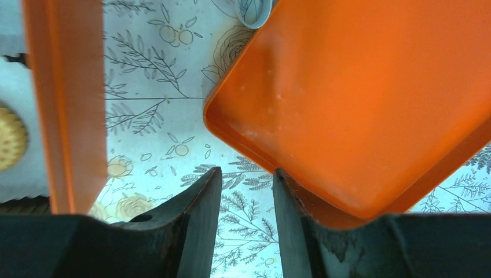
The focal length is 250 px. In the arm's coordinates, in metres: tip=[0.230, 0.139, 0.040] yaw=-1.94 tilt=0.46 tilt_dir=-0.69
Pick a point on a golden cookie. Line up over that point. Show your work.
Golden cookie: at (13, 130)
Where the gripper would land: (239, 146)
Error right in the picture ~ -0.131 m
Error up in the picture ~ 0.028 m
Picture right, in the arm's axes = (cos(yaw), sin(yaw)) = (cos(-1.94), sin(-1.94)) = (-0.361, -0.933)
Picture up, in the arm's axes = (-sin(yaw), cos(yaw)) = (0.933, -0.361)
Move = error right * picture right + error up * picture up = -0.131 * (-0.361, -0.933) + 0.028 * (0.933, -0.361) = (0.073, 0.112) m
Target = tip + move = (0.230, 0.139) + (0.073, 0.112) = (0.303, 0.251) m
Distance to move = sqrt(0.073**2 + 0.112**2) = 0.134 m
Lined up already (within 0.02 m)? 0.134 >= 0.02, so no
